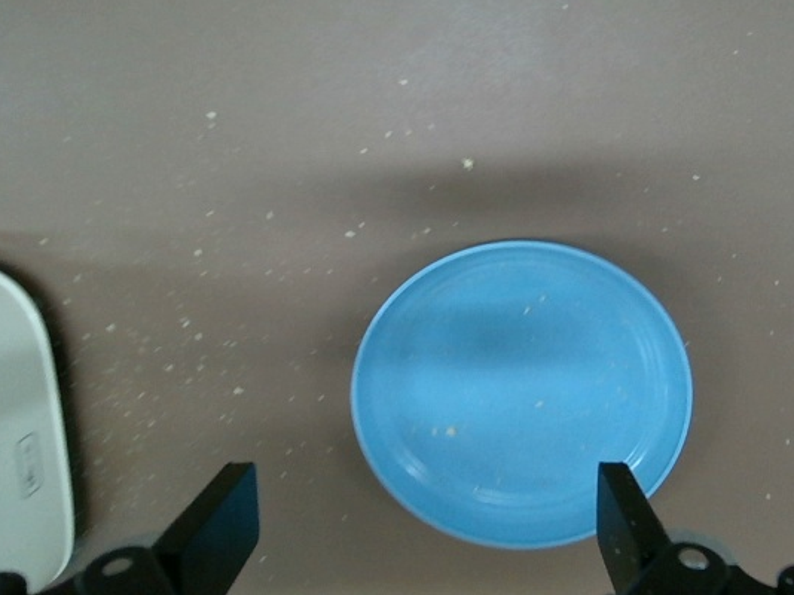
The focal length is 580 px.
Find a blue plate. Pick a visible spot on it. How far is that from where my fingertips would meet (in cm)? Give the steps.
Where the fingertips would meet: at (429, 473), depth ~ 16.4 cm
Blue plate: at (521, 391), depth ~ 35.7 cm
Forward = object depth - fingertip depth = 35.7 - 16.4 = 19.3 cm
Right of the fingertips ~ 4.4 cm
Down from the fingertips ~ 2.2 cm
Distance = sqrt(forward**2 + right**2 + down**2) = sqrt(19.3**2 + 4.4**2 + 2.2**2) = 19.9 cm
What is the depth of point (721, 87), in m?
0.316
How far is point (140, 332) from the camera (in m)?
0.361
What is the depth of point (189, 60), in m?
0.321
